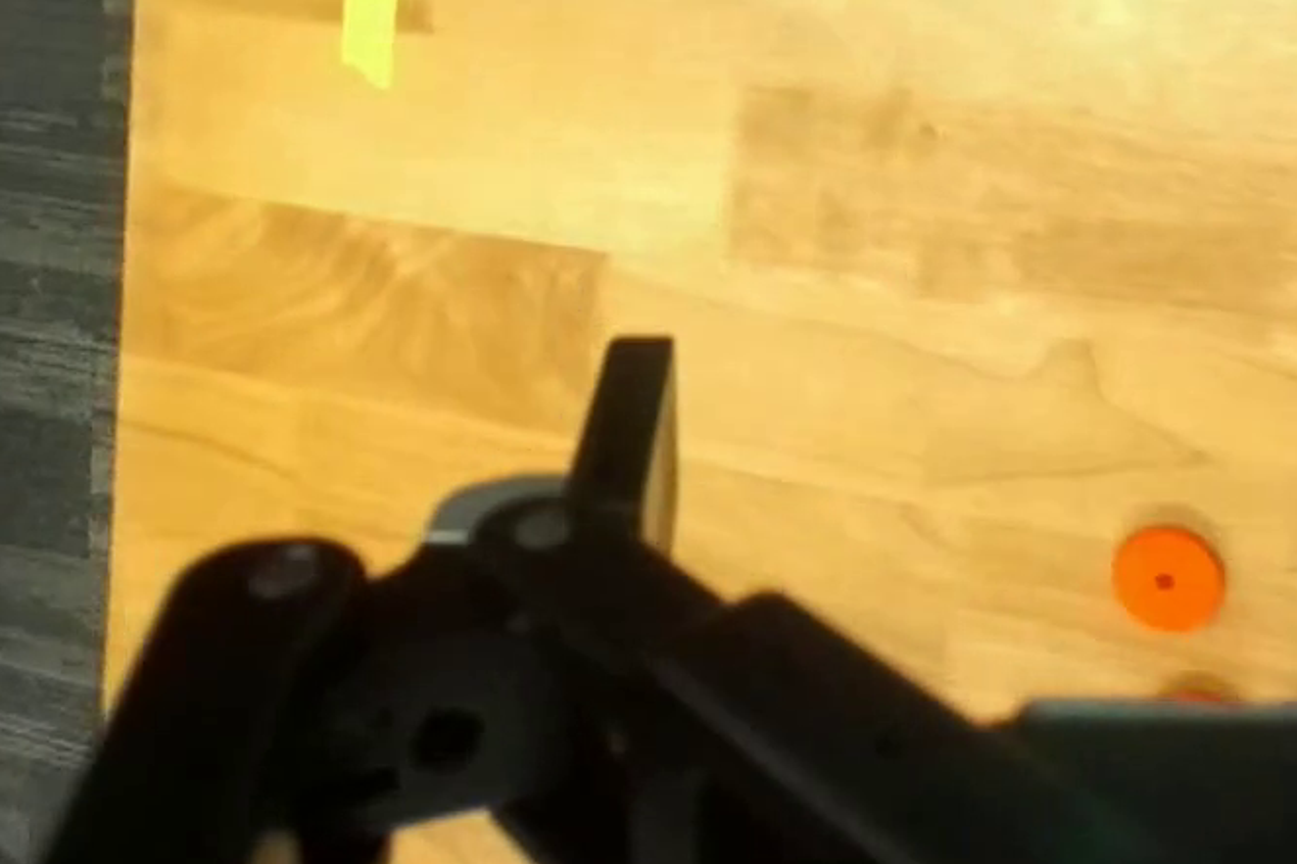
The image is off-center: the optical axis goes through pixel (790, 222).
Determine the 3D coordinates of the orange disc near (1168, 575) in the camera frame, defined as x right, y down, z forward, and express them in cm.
(13.3, 12.3, 50.3)
